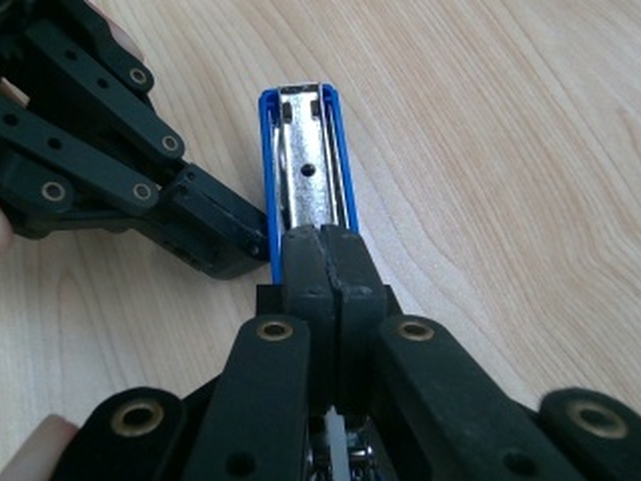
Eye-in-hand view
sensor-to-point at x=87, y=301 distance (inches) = 5.8
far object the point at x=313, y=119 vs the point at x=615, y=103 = point at x=615, y=103
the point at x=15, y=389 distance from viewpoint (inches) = 5.3
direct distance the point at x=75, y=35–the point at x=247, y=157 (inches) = 2.9
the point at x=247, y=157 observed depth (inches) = 6.8
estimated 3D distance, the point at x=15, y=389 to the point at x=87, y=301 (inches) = 1.4
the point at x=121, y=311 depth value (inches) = 5.7
